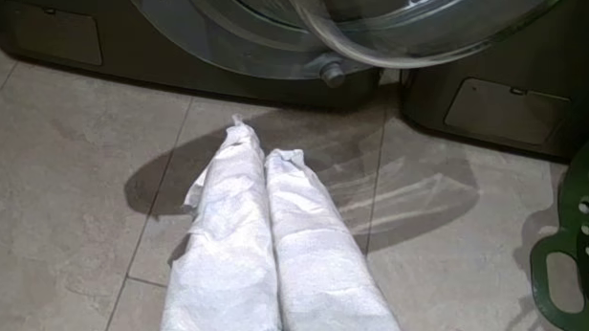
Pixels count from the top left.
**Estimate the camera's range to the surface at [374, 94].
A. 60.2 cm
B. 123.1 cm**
B. 123.1 cm

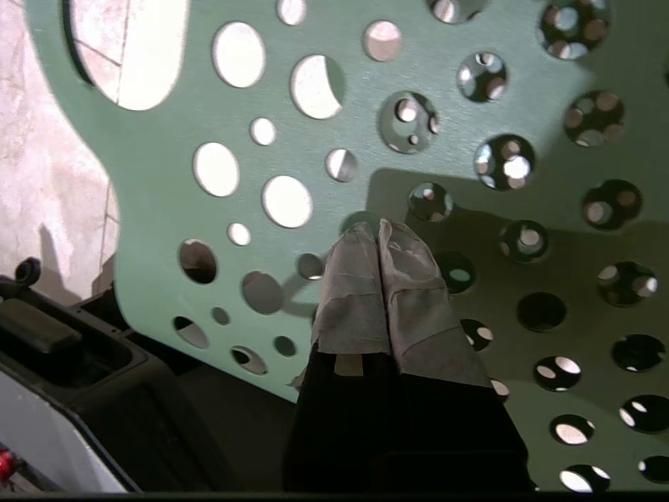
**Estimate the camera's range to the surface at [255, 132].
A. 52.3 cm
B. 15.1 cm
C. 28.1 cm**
B. 15.1 cm

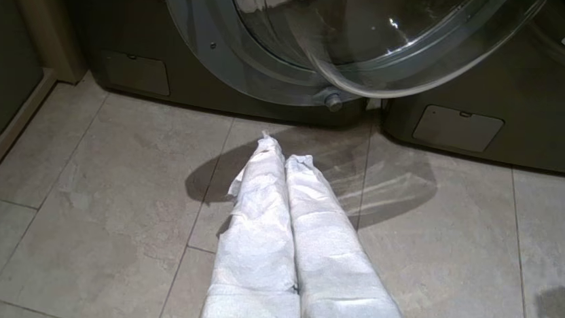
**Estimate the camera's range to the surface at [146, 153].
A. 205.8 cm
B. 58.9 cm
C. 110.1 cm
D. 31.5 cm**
C. 110.1 cm

